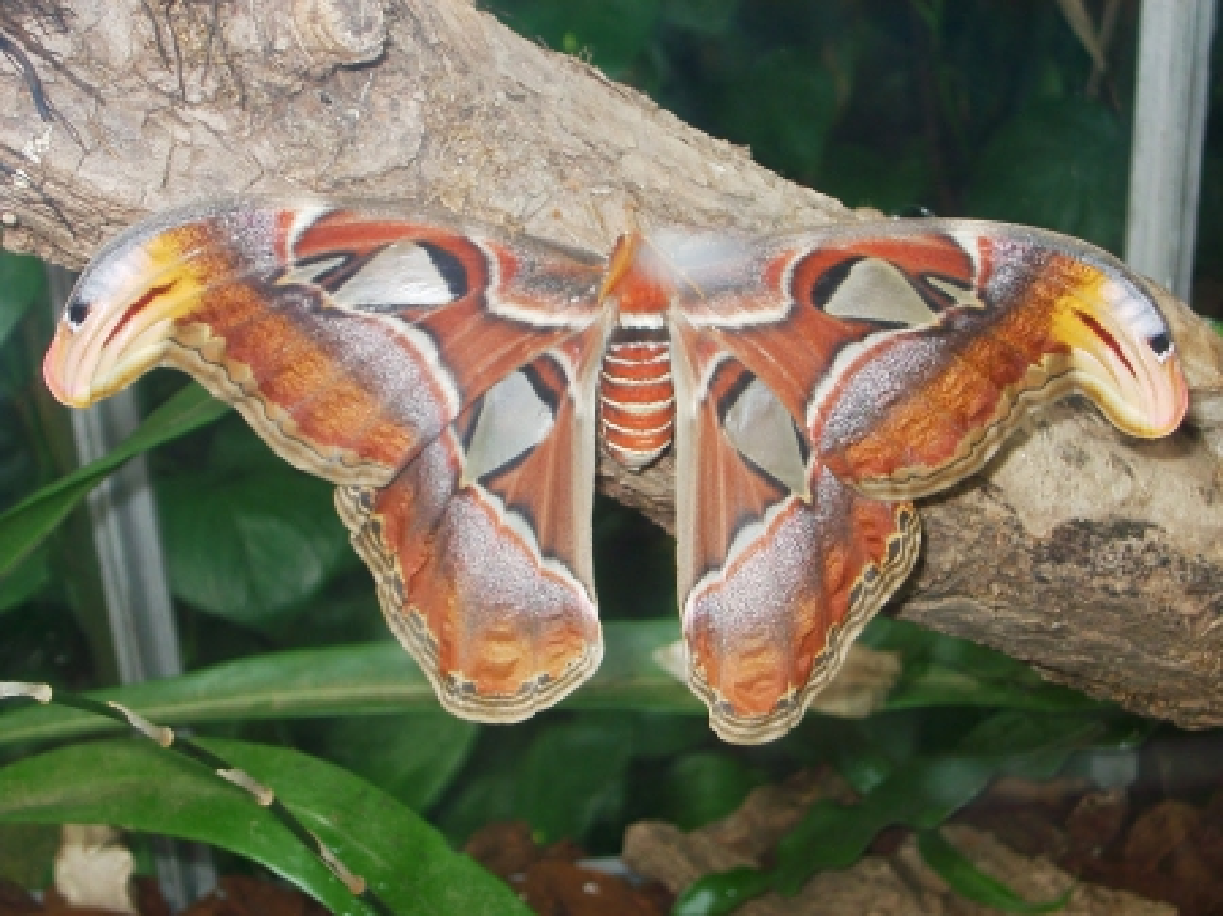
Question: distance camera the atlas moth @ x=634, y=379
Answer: It's 377 mm away.

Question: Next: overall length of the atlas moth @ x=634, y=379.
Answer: Approximately 225 mm.

